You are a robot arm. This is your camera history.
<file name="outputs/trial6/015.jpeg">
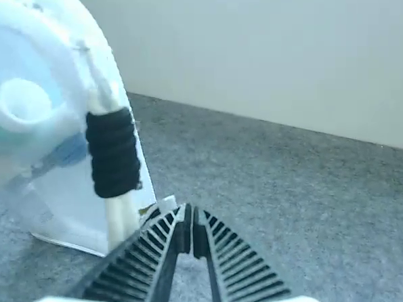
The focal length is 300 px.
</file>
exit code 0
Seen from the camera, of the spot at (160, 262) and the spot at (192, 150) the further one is the spot at (192, 150).
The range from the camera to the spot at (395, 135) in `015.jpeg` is 0.43 meters.
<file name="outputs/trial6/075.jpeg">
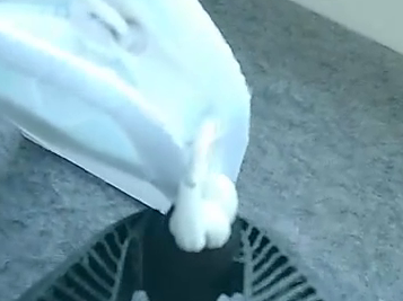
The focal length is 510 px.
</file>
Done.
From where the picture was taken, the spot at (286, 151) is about 0.33 meters away.
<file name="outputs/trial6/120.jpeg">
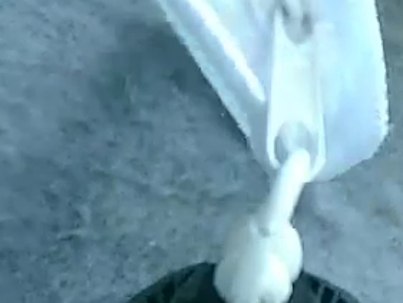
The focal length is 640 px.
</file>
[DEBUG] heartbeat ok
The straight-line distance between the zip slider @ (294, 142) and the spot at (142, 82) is 0.19 meters.
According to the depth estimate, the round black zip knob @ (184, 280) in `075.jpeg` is 0.11 meters from the camera.
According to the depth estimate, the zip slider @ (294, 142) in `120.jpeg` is 0.12 meters from the camera.
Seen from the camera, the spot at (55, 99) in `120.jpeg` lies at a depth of 0.28 meters.
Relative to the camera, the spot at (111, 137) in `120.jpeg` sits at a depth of 0.28 meters.
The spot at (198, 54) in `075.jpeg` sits 0.11 meters from the camera.
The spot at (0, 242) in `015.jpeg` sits 0.26 meters from the camera.
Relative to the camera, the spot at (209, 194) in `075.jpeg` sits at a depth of 0.11 meters.
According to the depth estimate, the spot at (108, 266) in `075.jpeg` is 0.10 meters from the camera.
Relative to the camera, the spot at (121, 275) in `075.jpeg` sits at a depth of 0.10 meters.
